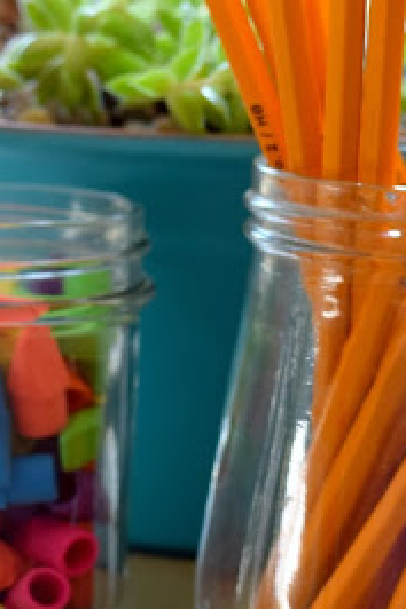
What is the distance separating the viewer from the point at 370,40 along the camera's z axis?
1.38 ft

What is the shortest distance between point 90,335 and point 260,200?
0.07 metres

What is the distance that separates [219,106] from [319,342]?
11cm

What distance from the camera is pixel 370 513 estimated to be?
17.3 inches

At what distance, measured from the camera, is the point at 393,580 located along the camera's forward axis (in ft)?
1.43

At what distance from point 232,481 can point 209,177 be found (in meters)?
0.11

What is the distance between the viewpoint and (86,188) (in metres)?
0.55

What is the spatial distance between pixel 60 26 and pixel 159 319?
0.10m

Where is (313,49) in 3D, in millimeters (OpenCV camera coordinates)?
(30, -69, 446)

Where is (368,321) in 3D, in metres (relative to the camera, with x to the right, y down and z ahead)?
(0.04, 0.00, 0.44)

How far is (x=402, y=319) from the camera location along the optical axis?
0.43 meters

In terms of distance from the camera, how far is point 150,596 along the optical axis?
0.57 m

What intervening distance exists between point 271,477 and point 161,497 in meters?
0.13

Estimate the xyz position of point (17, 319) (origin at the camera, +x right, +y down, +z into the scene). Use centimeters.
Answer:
(-5, 0, 48)

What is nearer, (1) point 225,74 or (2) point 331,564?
(2) point 331,564

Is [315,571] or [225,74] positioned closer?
[315,571]

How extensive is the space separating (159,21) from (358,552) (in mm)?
231

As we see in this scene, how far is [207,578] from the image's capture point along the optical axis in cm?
48

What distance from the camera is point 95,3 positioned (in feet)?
1.95

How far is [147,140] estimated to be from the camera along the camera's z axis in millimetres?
521

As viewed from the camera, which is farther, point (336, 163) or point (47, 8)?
point (47, 8)
